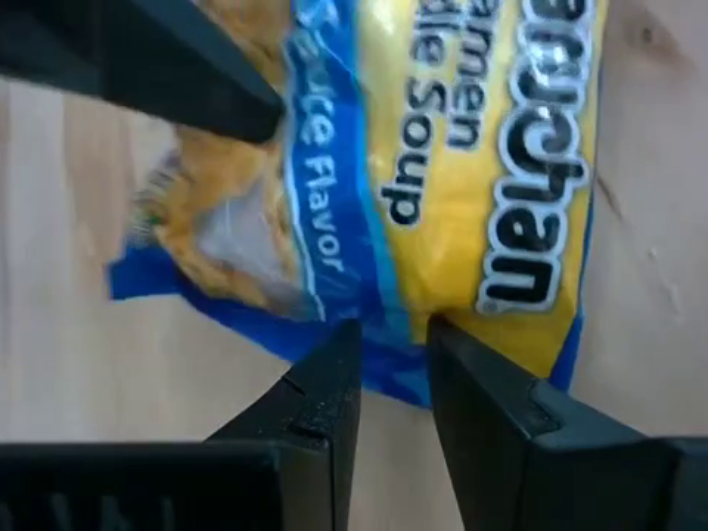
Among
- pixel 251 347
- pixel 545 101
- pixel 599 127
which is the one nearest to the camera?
pixel 545 101

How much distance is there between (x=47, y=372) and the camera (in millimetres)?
198

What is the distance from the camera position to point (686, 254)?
0.105 meters

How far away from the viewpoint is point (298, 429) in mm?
61

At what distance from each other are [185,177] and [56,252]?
0.140m

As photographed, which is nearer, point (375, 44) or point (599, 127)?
point (375, 44)

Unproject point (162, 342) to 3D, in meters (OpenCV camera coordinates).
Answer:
(-0.068, 0.028, 0.172)

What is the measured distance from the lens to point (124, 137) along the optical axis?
219 millimetres

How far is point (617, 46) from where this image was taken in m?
0.125

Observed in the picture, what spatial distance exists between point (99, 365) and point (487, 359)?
6.28 inches

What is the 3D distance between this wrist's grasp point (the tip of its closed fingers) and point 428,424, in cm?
2.6

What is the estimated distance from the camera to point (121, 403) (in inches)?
6.83

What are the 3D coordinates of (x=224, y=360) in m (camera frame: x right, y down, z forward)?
(-0.042, 0.031, 0.157)

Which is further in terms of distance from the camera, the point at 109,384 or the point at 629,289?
the point at 109,384

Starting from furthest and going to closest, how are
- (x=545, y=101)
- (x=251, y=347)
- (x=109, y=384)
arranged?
(x=109, y=384)
(x=251, y=347)
(x=545, y=101)

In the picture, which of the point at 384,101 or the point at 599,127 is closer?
the point at 384,101

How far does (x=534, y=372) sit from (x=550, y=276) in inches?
0.86

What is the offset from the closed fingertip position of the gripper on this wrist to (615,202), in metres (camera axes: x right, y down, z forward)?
(0.051, -0.033, 0.006)

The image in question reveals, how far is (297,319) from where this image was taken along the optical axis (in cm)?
11.9

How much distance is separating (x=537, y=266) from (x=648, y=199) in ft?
0.134

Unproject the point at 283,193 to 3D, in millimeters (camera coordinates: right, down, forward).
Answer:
(-15, -16, 105)

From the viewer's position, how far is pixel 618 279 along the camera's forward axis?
0.110 meters

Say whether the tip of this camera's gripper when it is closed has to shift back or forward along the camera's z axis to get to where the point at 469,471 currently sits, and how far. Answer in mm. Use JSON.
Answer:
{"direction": "back", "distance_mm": 31}

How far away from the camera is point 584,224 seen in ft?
0.304

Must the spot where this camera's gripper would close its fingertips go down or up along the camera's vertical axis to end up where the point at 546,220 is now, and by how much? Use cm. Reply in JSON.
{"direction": "up", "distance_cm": 2.7}
